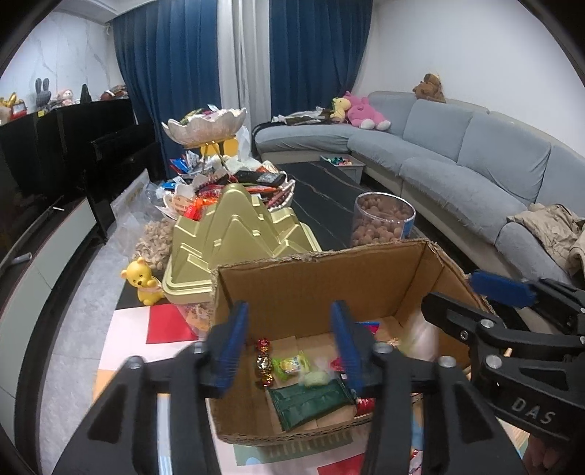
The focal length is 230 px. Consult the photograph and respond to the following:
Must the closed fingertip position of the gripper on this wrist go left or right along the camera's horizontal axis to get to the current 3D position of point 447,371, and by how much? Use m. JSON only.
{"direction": "right", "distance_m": 0.057}

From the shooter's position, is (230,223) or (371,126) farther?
(371,126)

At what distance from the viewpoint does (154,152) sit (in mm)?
1840

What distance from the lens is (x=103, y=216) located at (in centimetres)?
129.8

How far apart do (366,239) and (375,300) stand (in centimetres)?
9.3

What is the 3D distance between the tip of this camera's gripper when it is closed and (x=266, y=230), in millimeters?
134

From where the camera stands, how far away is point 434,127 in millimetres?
1341

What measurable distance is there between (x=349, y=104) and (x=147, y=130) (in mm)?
2167

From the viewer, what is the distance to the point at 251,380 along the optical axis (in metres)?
0.236

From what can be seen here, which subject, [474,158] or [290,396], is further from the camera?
[474,158]

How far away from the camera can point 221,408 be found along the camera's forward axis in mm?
105

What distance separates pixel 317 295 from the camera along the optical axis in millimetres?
237

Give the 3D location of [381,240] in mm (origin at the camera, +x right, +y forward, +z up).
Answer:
(128, 297, 11)

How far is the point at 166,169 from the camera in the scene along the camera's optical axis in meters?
2.146

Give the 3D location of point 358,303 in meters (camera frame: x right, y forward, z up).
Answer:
(0.085, 0.263, -0.068)

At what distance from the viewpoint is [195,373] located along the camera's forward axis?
0.065m

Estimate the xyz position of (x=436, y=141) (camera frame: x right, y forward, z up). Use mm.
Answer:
(1148, 1339, 833)

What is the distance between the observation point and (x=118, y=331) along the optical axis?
11.45 inches

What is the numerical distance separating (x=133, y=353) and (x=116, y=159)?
5.524 ft

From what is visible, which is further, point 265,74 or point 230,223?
point 265,74

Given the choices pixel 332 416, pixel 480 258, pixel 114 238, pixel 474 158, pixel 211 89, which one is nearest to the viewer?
pixel 332 416

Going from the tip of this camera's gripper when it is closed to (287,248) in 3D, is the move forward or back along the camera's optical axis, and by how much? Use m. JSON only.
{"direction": "forward", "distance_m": 0.122}

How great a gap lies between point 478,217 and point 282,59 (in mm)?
2406

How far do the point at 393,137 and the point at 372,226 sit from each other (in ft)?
5.773

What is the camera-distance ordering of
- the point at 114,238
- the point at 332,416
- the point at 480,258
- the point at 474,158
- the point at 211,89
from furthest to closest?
the point at 211,89 > the point at 114,238 > the point at 474,158 > the point at 480,258 > the point at 332,416

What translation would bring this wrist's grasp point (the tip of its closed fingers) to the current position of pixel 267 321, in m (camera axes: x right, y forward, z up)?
(-0.026, 0.121, -0.051)

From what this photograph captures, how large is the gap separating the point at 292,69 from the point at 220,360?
8.965 ft
